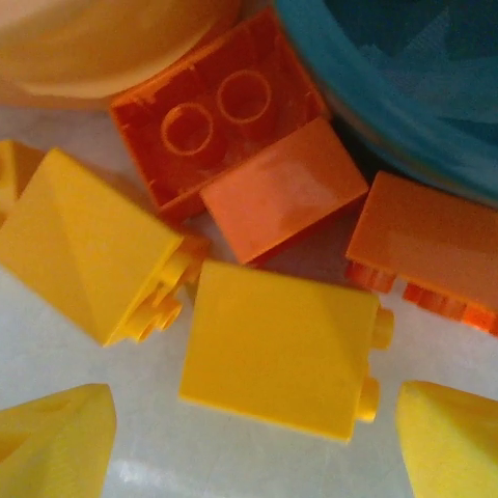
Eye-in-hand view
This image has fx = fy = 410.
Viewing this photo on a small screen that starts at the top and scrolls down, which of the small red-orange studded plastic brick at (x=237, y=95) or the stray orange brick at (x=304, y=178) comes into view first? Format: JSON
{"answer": "the small red-orange studded plastic brick"}
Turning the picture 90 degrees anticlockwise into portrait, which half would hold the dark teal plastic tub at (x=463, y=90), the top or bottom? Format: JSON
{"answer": "top"}
